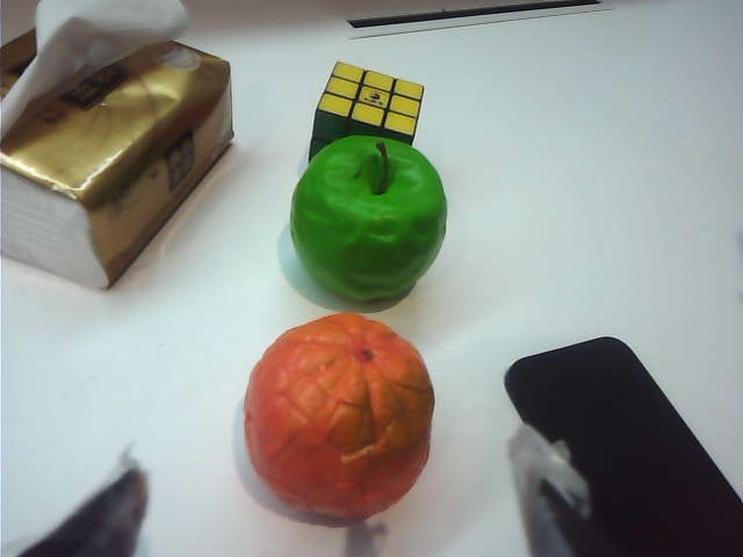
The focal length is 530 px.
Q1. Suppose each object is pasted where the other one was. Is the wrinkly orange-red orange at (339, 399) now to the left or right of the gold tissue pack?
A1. left

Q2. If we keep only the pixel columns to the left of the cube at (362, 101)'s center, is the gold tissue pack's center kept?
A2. yes

